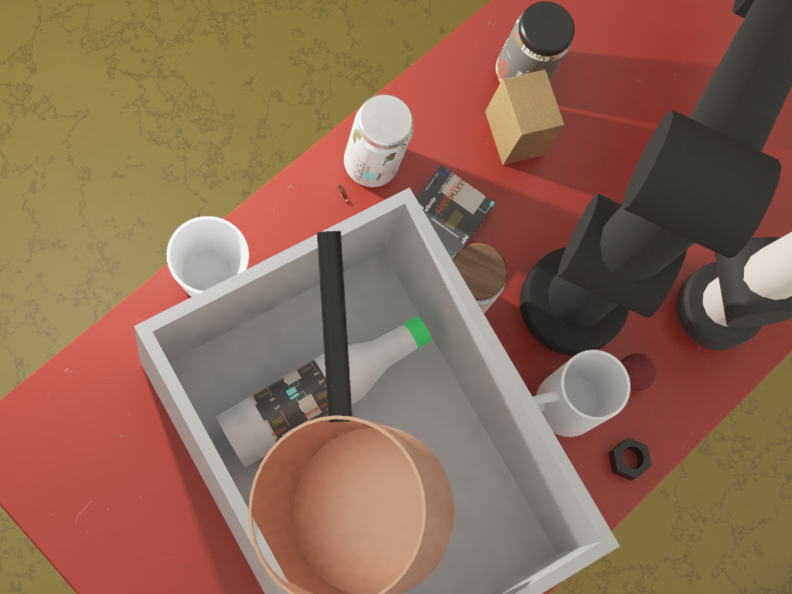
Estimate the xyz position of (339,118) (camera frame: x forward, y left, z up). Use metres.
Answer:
(2.373, 0.098, 0.311)

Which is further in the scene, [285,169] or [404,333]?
[285,169]

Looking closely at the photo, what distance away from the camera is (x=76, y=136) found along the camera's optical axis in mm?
2298

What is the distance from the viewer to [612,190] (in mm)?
1558

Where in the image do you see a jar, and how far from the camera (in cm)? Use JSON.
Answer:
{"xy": [378, 140], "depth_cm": 139.4}

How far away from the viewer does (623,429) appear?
1.49 m

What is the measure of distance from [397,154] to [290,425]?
0.30m

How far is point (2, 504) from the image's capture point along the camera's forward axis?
1376 millimetres

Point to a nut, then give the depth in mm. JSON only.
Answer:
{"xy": [640, 455], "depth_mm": 1470}

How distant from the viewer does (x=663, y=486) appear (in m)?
2.29

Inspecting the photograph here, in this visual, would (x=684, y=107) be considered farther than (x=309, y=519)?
Yes

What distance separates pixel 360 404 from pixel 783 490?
44.54 inches

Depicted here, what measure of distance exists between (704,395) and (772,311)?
16.3 cm

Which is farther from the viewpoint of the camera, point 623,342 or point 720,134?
point 623,342

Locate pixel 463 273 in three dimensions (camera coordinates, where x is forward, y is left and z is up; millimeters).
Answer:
(1373, -68, 24)

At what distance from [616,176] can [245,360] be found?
47.6 cm

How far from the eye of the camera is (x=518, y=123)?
1.46m

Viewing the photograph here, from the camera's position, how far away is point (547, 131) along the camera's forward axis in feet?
4.84

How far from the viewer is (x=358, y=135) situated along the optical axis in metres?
1.41
